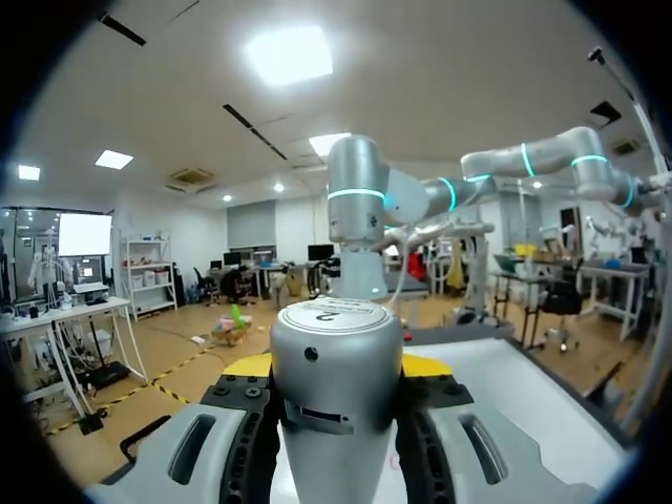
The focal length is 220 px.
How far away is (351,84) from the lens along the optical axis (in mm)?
1699

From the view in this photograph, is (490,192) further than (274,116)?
No

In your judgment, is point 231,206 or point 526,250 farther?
point 231,206

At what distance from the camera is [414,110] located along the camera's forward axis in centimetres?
211.1

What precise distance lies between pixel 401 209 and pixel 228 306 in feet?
15.527

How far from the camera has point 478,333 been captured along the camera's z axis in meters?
0.543

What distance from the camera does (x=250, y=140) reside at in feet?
8.499

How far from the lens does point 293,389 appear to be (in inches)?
2.74

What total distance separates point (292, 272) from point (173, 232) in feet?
9.962

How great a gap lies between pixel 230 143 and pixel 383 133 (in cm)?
216.5

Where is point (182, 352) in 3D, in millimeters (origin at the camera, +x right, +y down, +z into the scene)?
(-1806, 1052, 1893)

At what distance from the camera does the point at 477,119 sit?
203.9cm

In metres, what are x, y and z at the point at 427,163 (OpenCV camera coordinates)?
(1.625, -1.811, 3.675)

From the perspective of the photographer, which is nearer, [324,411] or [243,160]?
[324,411]

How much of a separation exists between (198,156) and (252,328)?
2756 mm

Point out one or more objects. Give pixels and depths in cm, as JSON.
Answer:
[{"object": "probe", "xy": [336, 411], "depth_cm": 6.5}]

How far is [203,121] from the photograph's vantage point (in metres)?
1.861

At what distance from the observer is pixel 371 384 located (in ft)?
0.220
